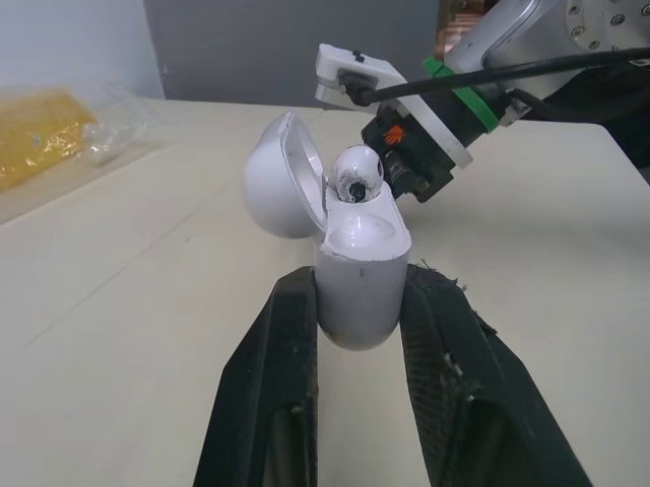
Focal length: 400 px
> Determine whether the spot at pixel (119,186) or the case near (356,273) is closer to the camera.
The case near (356,273)
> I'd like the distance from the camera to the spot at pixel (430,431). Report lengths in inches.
About 2.8 inches
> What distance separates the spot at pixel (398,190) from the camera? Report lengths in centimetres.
About 23.8 centimetres
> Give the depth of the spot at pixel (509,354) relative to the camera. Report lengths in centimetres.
About 6.5 centimetres
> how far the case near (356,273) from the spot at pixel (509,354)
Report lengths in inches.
About 1.2 inches
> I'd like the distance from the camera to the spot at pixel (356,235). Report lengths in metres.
About 0.081 metres
